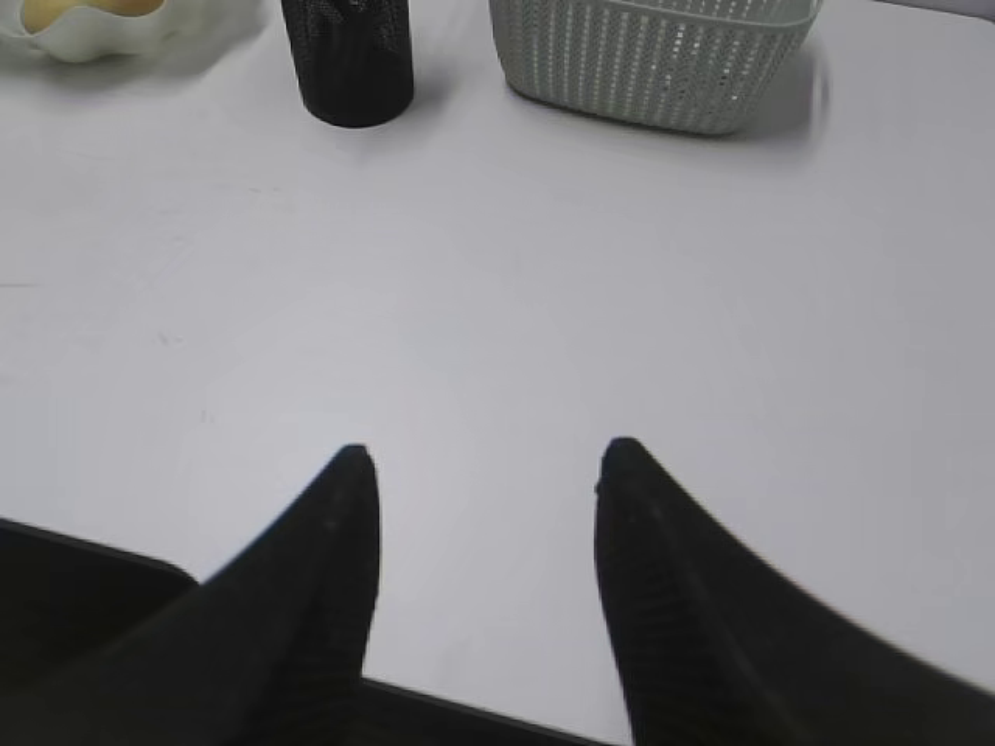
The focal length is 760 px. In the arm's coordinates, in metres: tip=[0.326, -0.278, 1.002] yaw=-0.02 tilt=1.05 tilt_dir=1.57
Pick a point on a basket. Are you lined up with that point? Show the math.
Basket: at (689, 66)
Where the gripper would land if lowered straight down: (504, 737)
Gap right in the picture ≈ 0.116 m
Gap up in the picture ≈ 0.340 m
Picture right, in the arm's axes = (cos(yaw), sin(yaw)) = (cos(-0.02), sin(-0.02)) = (1.000, -0.020)
Picture up, in the arm's axes = (-sin(yaw), cos(yaw)) = (0.020, 1.000)
Move = gap right × picture right + gap up × picture up = 0.116 × (1.000, -0.020) + 0.340 × (0.020, 1.000) = (0.123, 0.338) m
Target = tip + move = (0.326, -0.278) + (0.123, 0.338) = (0.449, 0.060) m
Length of the move = √(0.123² + 0.338²) = 0.360 m
Lined up (within 0.02 m)? 0.360 ≥ 0.02, so no
